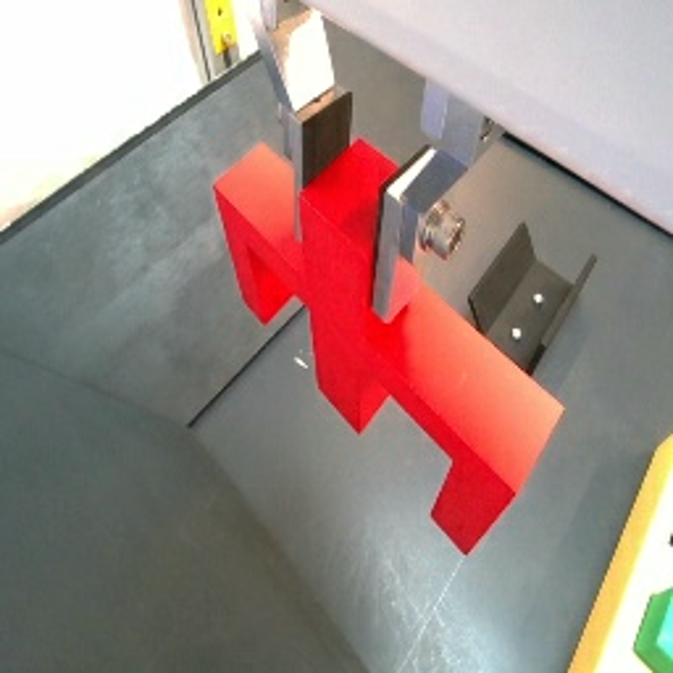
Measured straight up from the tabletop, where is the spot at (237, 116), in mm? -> 129 mm
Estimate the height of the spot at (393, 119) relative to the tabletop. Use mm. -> 60 mm
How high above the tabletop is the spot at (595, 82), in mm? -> 344 mm
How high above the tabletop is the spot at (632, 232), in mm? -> 0 mm
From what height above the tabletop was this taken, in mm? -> 375 mm
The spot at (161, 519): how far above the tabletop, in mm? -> 72 mm
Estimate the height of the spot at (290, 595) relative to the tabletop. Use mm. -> 22 mm
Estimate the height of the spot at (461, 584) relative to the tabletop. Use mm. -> 0 mm
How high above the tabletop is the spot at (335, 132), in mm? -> 289 mm
